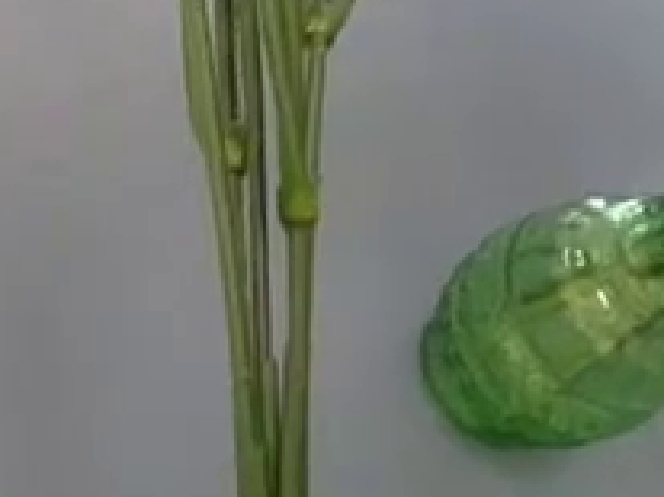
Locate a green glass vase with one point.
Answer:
(575,322)

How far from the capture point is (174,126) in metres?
0.349

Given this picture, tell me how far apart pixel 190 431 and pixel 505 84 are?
0.222m

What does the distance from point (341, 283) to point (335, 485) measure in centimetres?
7.2

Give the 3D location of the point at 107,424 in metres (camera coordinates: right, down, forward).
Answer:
(-0.064, 0.050, 0.285)

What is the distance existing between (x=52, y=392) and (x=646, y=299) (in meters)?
0.166

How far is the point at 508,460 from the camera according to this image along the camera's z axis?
0.360 metres

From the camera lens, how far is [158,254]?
1.056 feet

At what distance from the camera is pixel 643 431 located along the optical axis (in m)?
0.402

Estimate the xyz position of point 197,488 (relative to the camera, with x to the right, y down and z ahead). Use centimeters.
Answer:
(-3.9, 6.9, 29.1)

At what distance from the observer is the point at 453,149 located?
0.417 metres

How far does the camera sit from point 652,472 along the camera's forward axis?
1.295ft

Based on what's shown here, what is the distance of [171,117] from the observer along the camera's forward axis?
0.350 metres

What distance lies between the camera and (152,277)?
31.7 centimetres
